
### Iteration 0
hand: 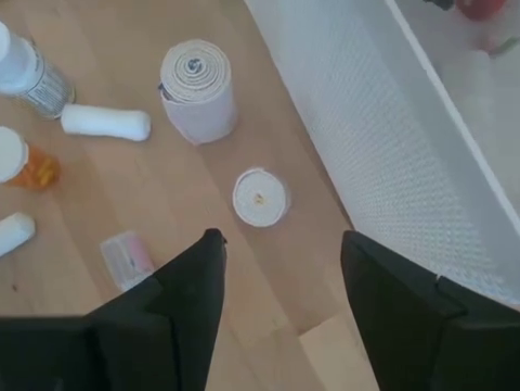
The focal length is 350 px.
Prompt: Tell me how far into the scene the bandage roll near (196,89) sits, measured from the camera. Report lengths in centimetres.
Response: 24.6 cm

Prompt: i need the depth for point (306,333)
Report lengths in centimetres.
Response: 31.6 cm

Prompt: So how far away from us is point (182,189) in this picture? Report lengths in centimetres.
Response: 33.4 cm

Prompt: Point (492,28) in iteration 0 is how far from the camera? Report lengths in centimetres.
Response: 37.5 cm

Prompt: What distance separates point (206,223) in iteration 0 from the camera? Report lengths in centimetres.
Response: 33.0 cm


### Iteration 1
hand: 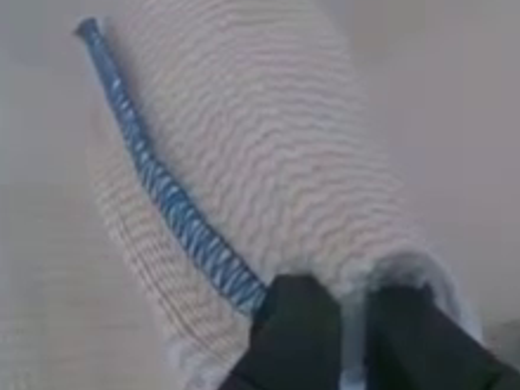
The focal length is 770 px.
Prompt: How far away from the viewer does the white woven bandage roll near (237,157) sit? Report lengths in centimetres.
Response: 11.8 cm

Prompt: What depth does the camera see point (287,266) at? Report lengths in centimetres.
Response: 10.9 cm


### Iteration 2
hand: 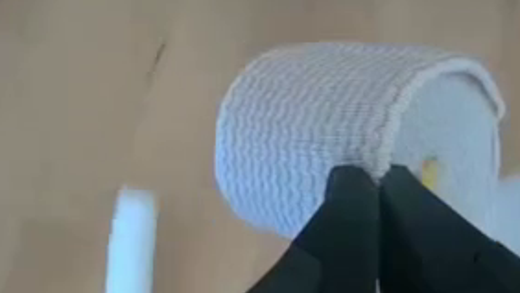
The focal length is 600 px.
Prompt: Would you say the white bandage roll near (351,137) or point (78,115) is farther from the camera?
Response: point (78,115)

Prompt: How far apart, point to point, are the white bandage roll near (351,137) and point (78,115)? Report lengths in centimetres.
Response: 30.1 cm

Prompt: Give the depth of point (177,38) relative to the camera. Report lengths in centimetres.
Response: 40.4 cm


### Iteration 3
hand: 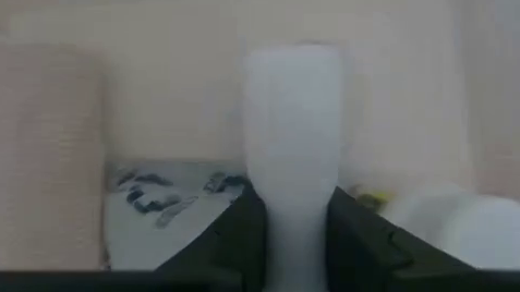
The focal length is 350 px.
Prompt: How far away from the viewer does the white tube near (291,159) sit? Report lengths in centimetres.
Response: 8.8 cm

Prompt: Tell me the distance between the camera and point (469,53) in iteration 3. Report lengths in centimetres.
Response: 21.2 cm

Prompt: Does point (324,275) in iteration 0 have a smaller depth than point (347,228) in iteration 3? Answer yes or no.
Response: no


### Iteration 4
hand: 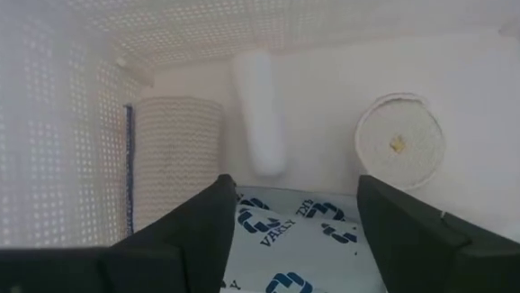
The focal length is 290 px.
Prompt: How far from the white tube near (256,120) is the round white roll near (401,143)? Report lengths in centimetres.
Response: 8.8 cm

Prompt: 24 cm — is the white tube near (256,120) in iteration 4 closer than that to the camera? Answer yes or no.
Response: yes

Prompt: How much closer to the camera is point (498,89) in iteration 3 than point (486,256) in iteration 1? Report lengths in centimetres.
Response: 8.6 cm


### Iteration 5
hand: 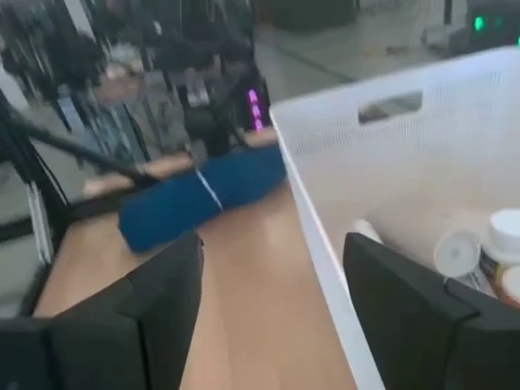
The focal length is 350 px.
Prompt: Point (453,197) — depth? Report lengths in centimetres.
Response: 49.8 cm

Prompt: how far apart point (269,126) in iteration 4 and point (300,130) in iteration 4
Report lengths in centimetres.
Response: 2.8 cm

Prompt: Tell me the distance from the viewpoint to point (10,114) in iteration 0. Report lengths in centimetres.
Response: 33.9 cm

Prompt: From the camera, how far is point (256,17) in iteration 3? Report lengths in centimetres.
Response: 20.3 cm

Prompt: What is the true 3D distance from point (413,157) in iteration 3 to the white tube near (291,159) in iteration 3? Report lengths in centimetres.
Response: 15.3 cm

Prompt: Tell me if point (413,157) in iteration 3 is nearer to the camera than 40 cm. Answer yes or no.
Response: yes

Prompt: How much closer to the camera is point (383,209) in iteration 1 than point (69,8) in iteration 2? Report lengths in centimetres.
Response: 28.3 cm

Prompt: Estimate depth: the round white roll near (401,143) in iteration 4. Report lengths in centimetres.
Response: 12.9 cm

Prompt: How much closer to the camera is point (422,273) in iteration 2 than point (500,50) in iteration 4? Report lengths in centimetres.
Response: 12.6 cm

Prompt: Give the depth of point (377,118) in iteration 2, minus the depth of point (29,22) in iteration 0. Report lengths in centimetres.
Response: -24.5 cm

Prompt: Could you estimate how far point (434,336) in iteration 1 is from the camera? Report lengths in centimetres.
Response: 8.3 cm

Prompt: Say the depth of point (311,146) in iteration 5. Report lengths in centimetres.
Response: 44.2 cm

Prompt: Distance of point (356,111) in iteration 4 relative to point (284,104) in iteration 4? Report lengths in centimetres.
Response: 5.0 cm

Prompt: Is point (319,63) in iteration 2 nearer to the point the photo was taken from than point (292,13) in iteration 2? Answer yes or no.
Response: yes

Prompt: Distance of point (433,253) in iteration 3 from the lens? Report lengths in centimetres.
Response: 6.5 cm

